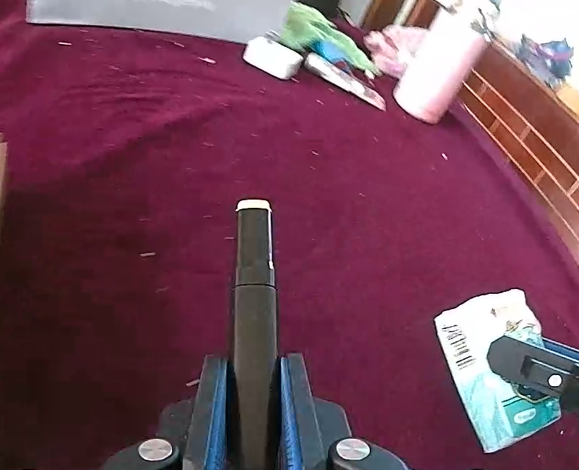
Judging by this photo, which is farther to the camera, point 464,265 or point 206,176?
point 464,265

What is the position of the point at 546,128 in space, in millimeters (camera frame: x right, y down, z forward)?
(656, -277, 909)

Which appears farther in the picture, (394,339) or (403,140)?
(403,140)

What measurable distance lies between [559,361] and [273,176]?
22.4cm

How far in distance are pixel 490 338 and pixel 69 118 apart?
0.988ft

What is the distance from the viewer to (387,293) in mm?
271

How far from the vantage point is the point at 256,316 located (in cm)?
12.0

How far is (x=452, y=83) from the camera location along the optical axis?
47.5 centimetres

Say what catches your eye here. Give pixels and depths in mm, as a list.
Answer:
- flat packet (343, 76): 474 mm
- small white box (273, 57): 417 mm
- maroon cloth (142, 142): 278 mm
- pink bottle (443, 66): 460 mm
- black marker pen (254, 321): 119 mm
- green cloth (316, 31): 522 mm

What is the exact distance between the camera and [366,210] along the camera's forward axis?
32.3cm

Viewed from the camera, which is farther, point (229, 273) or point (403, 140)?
point (403, 140)

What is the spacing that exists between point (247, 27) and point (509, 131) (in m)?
0.859

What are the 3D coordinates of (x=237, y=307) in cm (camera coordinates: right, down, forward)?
(-1.5, 2.1, 12.2)

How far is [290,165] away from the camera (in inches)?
12.82

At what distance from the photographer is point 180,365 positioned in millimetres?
183

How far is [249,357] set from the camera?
11.2 centimetres

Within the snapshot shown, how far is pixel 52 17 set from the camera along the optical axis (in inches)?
13.65

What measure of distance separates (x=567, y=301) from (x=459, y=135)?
26.1cm
